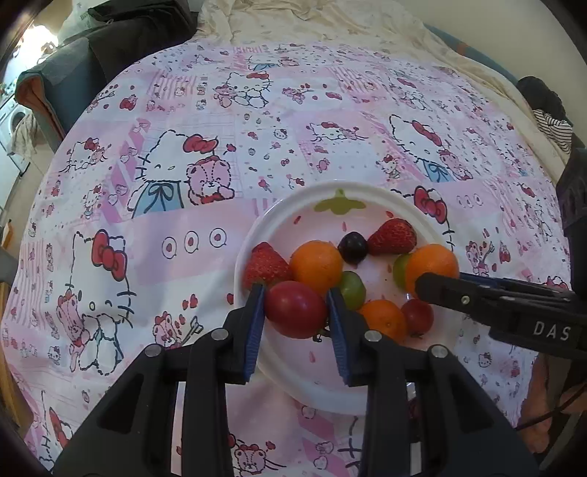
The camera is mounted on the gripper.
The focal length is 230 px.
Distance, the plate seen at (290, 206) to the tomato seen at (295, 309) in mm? 109
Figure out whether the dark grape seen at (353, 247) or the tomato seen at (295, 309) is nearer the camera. tomato
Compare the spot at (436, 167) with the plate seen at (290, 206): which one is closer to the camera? plate seen at (290, 206)
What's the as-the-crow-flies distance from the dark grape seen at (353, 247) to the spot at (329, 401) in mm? 125
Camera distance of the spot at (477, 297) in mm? 88
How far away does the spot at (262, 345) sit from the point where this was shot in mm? 137
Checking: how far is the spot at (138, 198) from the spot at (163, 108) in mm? 171
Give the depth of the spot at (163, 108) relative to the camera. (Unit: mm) 247
